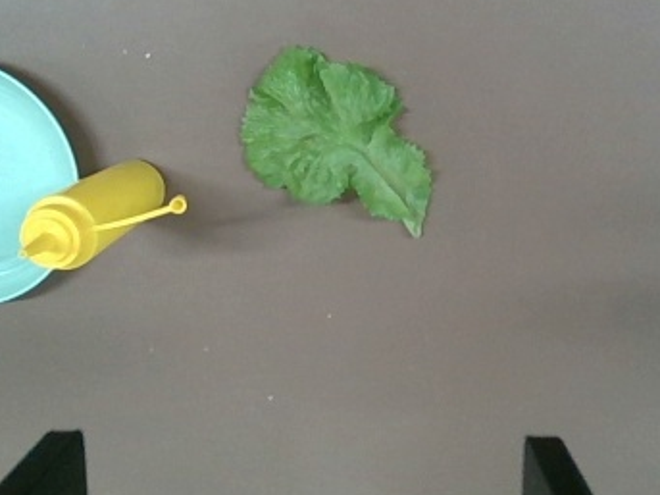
If the green lettuce leaf and the yellow squeeze bottle near (91, 214) exchange spots in this image, where does the green lettuce leaf sit relative to the yellow squeeze bottle near (91, 214), left or right?
left
To crop away whatever lies beyond the green lettuce leaf, on the side opposite the yellow squeeze bottle near (91, 214), which edge of the image would you trim, left or right?
right
If the items were listed from top to bottom as they appear in the image, would the yellow squeeze bottle near (91, 214) come after the green lettuce leaf?
yes
Turn the image upside down: which of the yellow squeeze bottle near (91, 214) or the green lettuce leaf would now appear lower?
the green lettuce leaf
